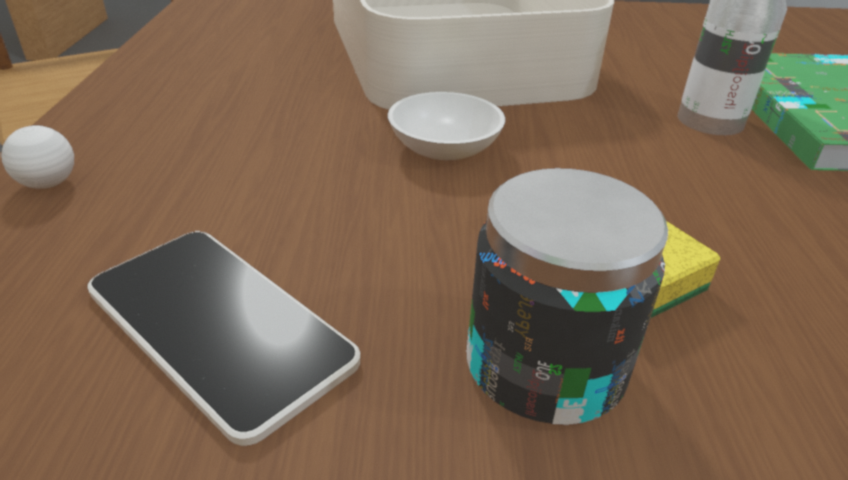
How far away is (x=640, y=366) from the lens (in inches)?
12.85

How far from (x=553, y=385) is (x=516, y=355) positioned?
2.1 centimetres

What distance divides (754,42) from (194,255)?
444 millimetres

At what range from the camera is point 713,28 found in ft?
1.67

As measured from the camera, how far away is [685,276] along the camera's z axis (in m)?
0.35

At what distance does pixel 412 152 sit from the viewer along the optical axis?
0.50 metres

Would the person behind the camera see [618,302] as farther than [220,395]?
No

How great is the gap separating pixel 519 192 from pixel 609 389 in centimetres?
9.7

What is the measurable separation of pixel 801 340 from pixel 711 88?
0.845ft

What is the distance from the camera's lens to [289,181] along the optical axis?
1.518ft

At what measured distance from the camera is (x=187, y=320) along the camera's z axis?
33.2 cm

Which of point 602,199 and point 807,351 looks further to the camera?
point 807,351

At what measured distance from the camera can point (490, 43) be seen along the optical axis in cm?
54.1

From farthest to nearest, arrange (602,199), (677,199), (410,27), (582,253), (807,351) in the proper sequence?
1. (410,27)
2. (677,199)
3. (807,351)
4. (602,199)
5. (582,253)

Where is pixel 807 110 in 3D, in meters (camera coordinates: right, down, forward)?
(0.323, -0.109, 0.533)

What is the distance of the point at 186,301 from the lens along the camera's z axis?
1.129 ft

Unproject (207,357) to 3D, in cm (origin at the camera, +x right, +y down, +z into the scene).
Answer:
(-10.7, 5.8, 31.2)

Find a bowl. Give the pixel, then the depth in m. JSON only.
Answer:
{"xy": [446, 124], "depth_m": 0.530}

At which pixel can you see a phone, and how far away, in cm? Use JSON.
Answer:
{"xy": [225, 334], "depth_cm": 32.5}
